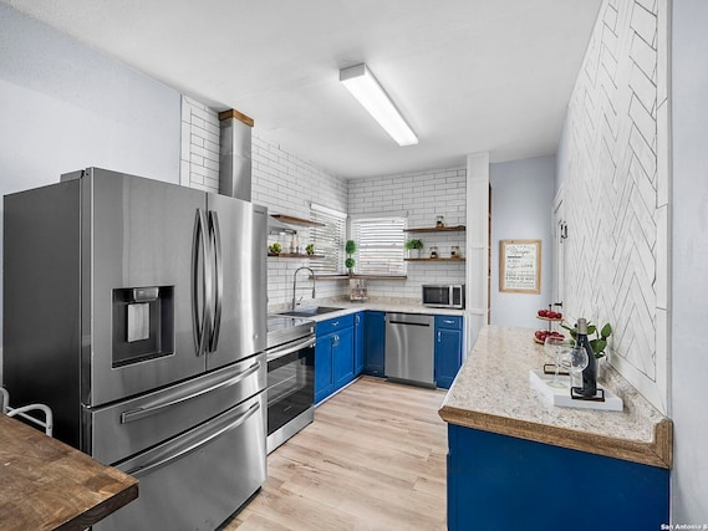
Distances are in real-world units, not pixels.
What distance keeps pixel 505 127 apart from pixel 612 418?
2901mm

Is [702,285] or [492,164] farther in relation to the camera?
[492,164]

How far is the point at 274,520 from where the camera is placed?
6.25 feet

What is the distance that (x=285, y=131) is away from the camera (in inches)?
135

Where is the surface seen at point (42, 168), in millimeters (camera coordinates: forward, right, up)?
(1970, -1742, 546)

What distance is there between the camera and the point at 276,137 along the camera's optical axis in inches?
141

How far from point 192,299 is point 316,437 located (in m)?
1.75

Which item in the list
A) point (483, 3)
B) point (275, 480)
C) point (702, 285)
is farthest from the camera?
point (275, 480)

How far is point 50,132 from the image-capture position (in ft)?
6.57

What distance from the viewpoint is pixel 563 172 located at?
298 centimetres

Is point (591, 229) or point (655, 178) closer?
point (655, 178)

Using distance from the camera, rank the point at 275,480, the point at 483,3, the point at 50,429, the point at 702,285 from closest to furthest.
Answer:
the point at 702,285
the point at 50,429
the point at 483,3
the point at 275,480

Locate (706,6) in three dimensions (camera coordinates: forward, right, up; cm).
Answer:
(75, 83, 61)

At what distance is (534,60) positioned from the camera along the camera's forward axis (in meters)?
2.14

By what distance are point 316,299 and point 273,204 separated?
1.37 metres

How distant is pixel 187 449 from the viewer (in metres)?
1.67

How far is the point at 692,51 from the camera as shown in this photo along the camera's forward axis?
0.81m

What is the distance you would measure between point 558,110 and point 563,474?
2.90 m

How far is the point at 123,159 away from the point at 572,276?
3338 mm

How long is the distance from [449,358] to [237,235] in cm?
285

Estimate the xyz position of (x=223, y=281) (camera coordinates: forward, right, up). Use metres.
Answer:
(1.86, -0.71, -0.09)

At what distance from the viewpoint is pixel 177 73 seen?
7.98 feet

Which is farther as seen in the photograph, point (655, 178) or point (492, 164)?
point (492, 164)
